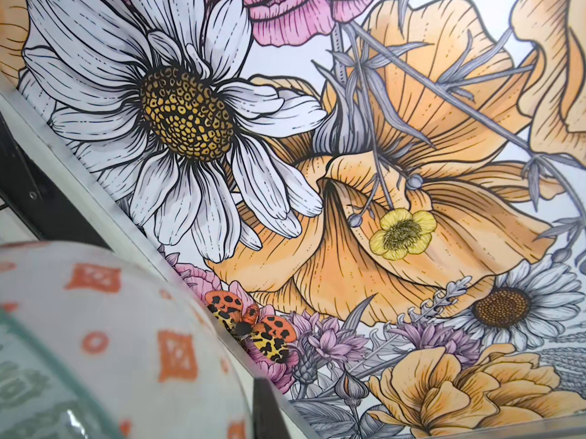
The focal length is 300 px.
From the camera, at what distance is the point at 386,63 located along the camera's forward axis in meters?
0.27

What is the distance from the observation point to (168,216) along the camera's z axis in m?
0.34

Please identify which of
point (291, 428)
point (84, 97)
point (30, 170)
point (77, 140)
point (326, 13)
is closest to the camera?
point (30, 170)

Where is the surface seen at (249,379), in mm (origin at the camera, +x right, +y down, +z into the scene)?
(-59, 199, 387)

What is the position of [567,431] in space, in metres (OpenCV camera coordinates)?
(0.338, 0.251, 0.443)

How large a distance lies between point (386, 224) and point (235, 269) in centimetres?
18.3

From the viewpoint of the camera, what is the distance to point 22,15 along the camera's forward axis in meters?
0.25

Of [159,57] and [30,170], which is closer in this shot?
[30,170]

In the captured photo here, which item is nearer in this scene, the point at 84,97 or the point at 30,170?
the point at 30,170

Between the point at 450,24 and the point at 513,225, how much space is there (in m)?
0.19

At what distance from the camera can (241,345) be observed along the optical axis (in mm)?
437

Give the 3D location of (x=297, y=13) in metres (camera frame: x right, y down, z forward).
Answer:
(0.001, -0.160, 0.257)

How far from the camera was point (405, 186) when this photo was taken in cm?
32.0

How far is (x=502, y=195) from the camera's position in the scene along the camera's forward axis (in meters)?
0.32

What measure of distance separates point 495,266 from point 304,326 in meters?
0.22

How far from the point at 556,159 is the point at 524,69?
3.24 inches

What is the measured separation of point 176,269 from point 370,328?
0.26 meters

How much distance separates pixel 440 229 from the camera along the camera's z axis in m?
0.34

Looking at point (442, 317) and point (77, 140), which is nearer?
point (77, 140)

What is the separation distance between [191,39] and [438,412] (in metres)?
0.55

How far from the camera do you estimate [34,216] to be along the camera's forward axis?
0.629 feet

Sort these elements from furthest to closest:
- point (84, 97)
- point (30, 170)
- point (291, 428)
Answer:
1. point (291, 428)
2. point (84, 97)
3. point (30, 170)

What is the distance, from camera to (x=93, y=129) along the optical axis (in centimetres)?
29.9
